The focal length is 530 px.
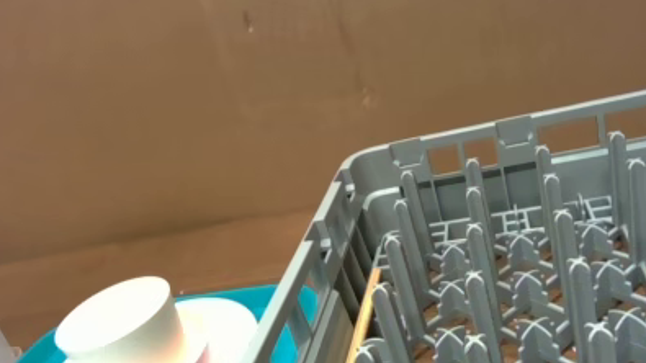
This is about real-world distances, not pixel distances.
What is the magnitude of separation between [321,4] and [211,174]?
0.254 metres

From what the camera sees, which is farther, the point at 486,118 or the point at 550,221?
the point at 486,118

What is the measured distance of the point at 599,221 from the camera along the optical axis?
1.356 feet

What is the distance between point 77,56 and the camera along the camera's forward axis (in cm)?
66.6

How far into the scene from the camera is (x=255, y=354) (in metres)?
0.257

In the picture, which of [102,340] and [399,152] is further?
[399,152]

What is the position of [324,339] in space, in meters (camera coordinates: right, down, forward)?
(0.001, 0.099, 0.328)

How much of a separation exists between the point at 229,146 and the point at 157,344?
1.157 feet

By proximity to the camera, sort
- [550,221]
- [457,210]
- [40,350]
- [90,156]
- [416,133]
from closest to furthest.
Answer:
[550,221] → [457,210] → [40,350] → [416,133] → [90,156]

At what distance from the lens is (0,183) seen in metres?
0.788

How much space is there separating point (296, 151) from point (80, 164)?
0.308 metres

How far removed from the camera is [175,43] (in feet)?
2.047

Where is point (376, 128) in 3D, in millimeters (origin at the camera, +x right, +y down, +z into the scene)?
(62, -59, 604)

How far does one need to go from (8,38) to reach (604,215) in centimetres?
69.5

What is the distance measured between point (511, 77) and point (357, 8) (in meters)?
0.173

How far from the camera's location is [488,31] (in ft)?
1.749

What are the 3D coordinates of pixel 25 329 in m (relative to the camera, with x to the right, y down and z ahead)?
(-0.337, 0.169, 0.610)

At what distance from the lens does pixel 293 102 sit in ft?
2.022

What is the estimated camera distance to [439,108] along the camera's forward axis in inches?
22.72

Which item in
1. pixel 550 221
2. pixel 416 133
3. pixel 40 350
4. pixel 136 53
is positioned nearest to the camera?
pixel 550 221

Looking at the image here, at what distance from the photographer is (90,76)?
67.2 centimetres

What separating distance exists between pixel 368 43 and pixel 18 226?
60.0 cm

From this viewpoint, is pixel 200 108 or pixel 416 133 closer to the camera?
pixel 416 133
